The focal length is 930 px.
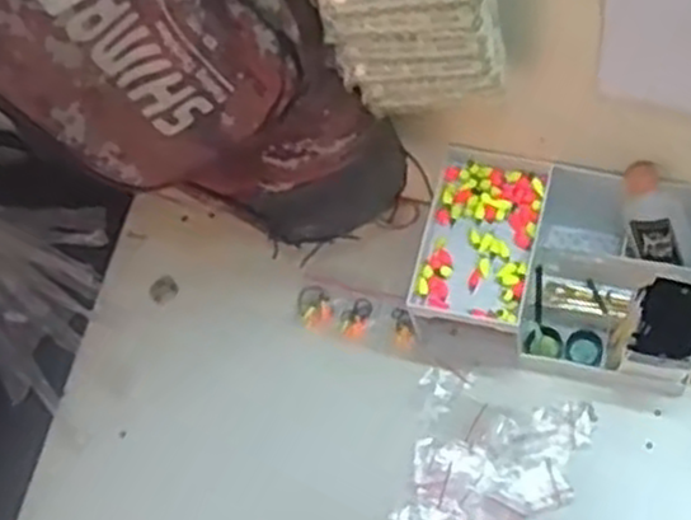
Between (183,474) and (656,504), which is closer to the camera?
(656,504)

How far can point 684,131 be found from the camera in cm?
64.3

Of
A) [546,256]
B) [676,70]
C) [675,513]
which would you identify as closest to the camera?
[676,70]

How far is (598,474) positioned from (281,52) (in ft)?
1.372

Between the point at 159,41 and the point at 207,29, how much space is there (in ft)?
0.084

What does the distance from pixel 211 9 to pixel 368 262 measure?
0.366m

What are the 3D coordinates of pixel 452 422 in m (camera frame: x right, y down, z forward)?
(0.089, 0.134, 0.759)

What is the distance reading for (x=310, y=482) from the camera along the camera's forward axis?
77.5 centimetres

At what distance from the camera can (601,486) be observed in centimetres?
72.8

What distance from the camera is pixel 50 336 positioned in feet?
2.813

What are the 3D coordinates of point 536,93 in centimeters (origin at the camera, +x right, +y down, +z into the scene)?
(13.5, -11.6, 65.8)

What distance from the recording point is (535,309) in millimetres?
765

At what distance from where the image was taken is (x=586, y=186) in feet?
2.640

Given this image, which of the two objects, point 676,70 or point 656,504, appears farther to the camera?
point 656,504

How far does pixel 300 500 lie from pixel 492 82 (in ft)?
1.236

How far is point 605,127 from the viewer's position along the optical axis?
67.9 centimetres

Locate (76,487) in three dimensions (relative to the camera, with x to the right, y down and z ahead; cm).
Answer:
(-22.3, 19.2, 80.4)

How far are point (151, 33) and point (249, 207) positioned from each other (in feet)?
0.676

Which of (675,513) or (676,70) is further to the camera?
(675,513)

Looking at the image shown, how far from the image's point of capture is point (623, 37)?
1.921ft

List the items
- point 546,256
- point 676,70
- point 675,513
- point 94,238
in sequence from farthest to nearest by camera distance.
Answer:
point 94,238, point 546,256, point 675,513, point 676,70

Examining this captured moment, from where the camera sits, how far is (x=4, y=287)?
87.5 cm

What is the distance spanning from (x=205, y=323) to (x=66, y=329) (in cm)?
12.0
